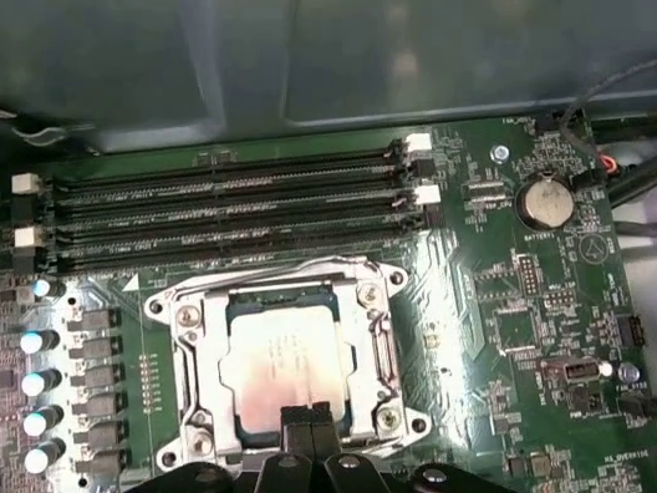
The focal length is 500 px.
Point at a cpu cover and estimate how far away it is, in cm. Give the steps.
Pixel: (210, 369)
Edges: (175, 371), (395, 353)
Size in the image = √((395 - 175)² + (371 - 353)²) = 221 px
Physical size ≈ 8.3 cm
Depth = focal length · physical size / size in the image = 500 · 8.3 / 221 = 18.8 cm
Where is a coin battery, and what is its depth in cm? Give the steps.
Pixel: (544, 201)
Edges: (514, 200), (574, 200)
Size in the image = 574 - 514 = 60 px
Physical size ≈ 2.4 cm
Depth = focal length · physical size / size in the image = 500 · 2.4 / 60 = 20.0 cm
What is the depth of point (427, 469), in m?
0.109
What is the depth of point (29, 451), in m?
0.179
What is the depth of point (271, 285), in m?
0.187
